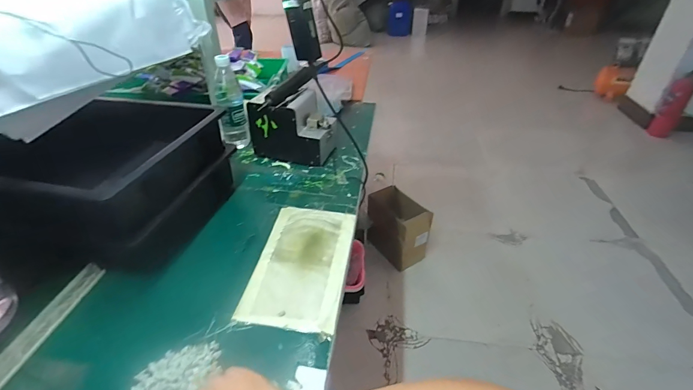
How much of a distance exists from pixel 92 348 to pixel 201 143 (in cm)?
36.9

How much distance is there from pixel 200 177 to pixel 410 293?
109.6 centimetres

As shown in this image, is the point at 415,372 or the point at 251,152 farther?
the point at 415,372

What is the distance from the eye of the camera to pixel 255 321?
1.651 feet

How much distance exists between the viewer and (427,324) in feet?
4.797

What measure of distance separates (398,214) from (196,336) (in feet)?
3.972

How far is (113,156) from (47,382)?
618 mm

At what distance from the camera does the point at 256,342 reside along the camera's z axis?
0.477 meters

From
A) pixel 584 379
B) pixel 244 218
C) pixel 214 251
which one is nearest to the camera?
pixel 214 251

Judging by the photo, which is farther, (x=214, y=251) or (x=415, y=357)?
(x=415, y=357)

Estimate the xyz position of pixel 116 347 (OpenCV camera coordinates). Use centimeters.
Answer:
(-31.6, 21.0, 47.0)

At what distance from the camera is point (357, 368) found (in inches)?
47.08

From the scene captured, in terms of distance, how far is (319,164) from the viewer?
0.842 meters

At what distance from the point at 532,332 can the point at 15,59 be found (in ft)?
5.343

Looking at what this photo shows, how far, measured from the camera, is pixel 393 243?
152.0cm

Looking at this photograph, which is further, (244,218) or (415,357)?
(415,357)

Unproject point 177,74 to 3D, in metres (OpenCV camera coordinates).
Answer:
(-0.513, -0.364, 1.036)

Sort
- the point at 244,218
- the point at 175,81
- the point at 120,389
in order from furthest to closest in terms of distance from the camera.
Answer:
the point at 175,81 > the point at 244,218 > the point at 120,389

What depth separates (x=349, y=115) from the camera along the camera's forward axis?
3.640 ft

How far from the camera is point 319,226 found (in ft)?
2.185

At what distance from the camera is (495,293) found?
1.401m

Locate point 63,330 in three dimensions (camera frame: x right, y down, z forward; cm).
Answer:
(-40.6, 19.4, 49.0)

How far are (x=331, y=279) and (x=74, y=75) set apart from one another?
0.486 metres
